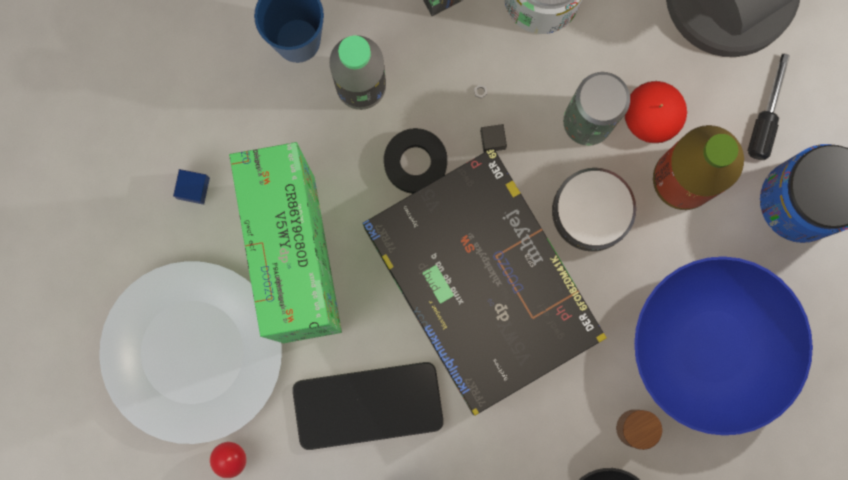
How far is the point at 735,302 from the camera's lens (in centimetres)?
155.7

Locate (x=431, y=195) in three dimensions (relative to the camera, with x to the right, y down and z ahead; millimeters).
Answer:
(8, -45, 1505)

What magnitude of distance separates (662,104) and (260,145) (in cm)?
42.1

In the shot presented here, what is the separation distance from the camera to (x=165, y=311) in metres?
1.557

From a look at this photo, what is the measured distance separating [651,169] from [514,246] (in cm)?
18.6

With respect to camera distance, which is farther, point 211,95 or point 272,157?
point 211,95

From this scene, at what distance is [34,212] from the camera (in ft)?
5.151

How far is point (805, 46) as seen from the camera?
1.590 metres

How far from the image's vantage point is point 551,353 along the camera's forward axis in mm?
1491

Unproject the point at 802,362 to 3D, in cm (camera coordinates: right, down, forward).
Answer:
(38.4, 12.4, 151.6)

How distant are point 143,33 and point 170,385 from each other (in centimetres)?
37.4

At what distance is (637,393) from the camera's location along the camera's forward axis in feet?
5.100

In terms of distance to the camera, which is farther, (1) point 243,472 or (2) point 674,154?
(1) point 243,472

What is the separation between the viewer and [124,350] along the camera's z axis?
1.546 meters

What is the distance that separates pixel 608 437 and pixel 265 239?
0.447m

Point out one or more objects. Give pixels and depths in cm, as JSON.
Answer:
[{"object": "can", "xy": [594, 209], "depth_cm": 153.7}, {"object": "jar", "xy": [808, 194], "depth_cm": 145.0}]

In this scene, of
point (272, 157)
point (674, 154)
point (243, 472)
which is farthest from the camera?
point (243, 472)

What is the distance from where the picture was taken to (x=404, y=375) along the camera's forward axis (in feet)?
5.076
